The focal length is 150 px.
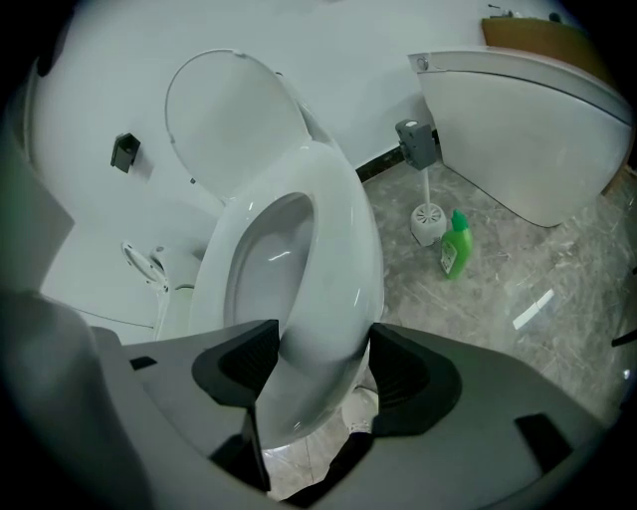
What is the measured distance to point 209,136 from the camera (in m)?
0.287

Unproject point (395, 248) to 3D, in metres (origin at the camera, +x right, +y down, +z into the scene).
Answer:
(0.281, -0.006, 0.513)

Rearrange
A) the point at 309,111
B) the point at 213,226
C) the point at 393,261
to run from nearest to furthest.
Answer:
the point at 309,111 → the point at 393,261 → the point at 213,226

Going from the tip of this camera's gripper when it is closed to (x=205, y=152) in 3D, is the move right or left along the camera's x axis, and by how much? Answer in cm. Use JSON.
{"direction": "left", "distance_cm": 30.2}

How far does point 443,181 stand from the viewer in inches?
19.94

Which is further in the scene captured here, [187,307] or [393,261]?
[187,307]

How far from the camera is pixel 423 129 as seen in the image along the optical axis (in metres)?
0.197

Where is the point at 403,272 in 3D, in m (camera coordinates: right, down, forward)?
(0.282, 0.073, 0.457)

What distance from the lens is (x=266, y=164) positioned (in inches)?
13.50

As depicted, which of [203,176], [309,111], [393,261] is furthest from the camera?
[393,261]

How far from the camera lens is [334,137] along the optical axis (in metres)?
0.606

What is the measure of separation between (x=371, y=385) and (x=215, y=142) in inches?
31.29

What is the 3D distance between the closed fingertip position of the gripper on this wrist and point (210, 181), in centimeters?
47.1

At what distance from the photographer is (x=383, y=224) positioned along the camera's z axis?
1.941 ft

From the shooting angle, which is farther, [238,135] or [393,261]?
[393,261]

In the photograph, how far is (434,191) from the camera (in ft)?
1.687

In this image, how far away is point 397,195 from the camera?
61.8 cm

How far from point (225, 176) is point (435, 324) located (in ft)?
2.342

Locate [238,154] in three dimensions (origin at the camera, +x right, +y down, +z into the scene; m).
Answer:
(-0.207, -0.247, 0.325)

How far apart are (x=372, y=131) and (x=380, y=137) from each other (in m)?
0.054

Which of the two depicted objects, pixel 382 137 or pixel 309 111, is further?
pixel 382 137

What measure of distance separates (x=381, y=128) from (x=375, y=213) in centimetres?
42.6

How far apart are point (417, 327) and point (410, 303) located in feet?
0.241

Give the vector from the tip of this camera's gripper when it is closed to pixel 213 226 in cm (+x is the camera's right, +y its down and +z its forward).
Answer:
(-70.9, -21.5, 79.3)

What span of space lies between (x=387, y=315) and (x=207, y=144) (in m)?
0.714

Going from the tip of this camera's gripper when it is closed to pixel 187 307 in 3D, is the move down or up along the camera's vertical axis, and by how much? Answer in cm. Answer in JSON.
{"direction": "down", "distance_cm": 27.2}

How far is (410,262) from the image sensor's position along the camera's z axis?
1.501ft
